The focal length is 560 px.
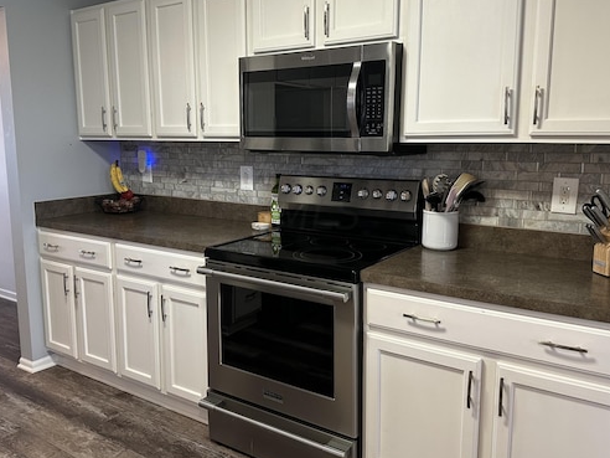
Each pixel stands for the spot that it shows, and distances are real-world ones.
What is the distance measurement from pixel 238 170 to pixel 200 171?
298mm

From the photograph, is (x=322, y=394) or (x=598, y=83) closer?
(x=598, y=83)

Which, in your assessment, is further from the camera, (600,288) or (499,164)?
(499,164)

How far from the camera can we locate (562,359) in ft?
5.67

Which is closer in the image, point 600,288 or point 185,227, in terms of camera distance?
point 600,288

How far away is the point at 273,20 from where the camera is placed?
248 cm

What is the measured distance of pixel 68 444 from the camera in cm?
254

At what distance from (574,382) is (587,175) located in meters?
0.84

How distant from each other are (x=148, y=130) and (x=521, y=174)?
6.28 ft

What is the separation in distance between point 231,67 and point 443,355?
162cm

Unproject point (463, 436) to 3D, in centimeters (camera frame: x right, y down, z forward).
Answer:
(53, 70, 195)

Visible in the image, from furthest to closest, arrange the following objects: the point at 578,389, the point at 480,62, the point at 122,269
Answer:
the point at 122,269 > the point at 480,62 > the point at 578,389

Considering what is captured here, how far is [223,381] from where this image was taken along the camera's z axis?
250 cm

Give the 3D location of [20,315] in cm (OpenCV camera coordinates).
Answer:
(-170, 52, 331)

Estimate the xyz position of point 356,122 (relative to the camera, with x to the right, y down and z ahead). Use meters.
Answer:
(0.20, -0.42, 2.24)

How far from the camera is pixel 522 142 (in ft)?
6.64

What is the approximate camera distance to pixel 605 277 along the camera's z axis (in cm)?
195

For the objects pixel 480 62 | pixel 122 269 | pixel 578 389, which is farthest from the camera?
pixel 122 269

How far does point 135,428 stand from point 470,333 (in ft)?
5.54

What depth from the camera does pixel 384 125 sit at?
221 cm

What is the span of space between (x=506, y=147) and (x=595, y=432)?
1103 mm

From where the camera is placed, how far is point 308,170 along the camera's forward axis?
9.35ft

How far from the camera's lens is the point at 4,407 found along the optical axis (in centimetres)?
286
